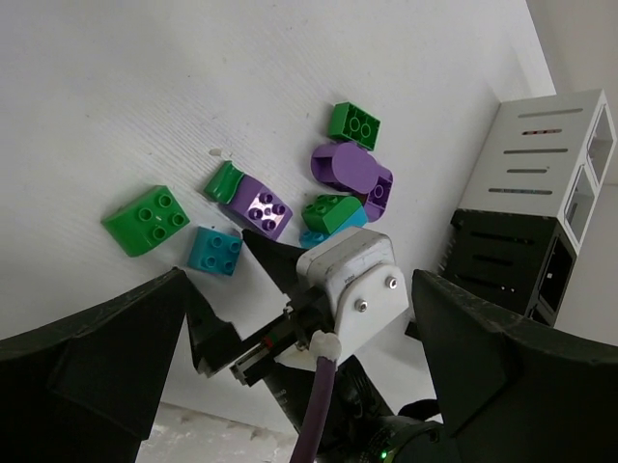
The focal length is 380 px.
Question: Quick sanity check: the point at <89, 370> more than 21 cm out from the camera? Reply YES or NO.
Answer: NO

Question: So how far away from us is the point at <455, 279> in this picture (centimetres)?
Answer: 48.3 cm

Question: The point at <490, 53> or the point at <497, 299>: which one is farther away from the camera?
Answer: the point at <490, 53>

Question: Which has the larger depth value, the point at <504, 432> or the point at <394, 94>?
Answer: the point at <394, 94>

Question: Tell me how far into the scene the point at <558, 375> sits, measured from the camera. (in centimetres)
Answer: 6.1 cm

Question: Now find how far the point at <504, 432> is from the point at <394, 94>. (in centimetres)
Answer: 39.6 cm

